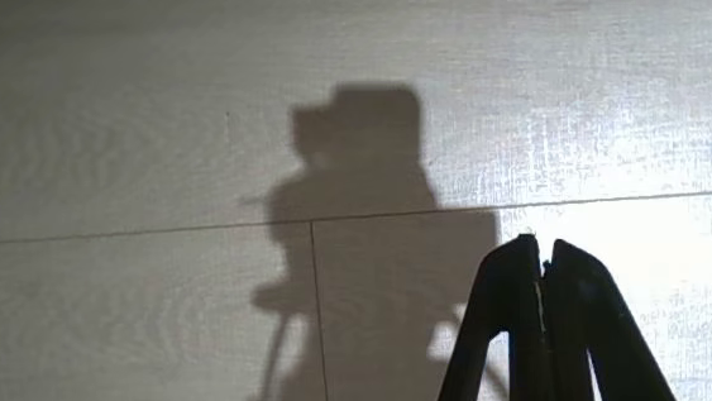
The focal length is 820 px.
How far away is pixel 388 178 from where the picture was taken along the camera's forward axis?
541 millimetres

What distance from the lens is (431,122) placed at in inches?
21.14

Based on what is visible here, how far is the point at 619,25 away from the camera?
0.519 meters

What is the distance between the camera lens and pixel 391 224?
21.28 inches

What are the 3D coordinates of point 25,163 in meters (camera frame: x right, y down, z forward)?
(-0.212, -0.022, 0.578)

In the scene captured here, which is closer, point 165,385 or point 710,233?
point 710,233

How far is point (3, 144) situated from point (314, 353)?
244mm

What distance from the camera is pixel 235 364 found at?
0.557 meters

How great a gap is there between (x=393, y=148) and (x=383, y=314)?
0.108 m

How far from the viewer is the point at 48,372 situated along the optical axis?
0.579m

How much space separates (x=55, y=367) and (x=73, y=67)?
0.651 ft

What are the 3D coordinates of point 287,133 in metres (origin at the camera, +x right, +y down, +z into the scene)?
(-0.042, -0.042, 0.551)

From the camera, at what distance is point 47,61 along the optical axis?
1.887 feet

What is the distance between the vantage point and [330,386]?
54.7 cm

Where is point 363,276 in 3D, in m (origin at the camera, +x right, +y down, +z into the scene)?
(0.006, 0.050, 0.543)

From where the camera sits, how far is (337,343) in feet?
1.791

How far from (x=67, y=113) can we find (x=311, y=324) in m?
0.208

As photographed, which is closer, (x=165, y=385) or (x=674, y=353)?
(x=674, y=353)

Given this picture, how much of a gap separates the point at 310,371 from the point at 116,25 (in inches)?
9.98

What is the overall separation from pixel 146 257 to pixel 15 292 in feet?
0.306
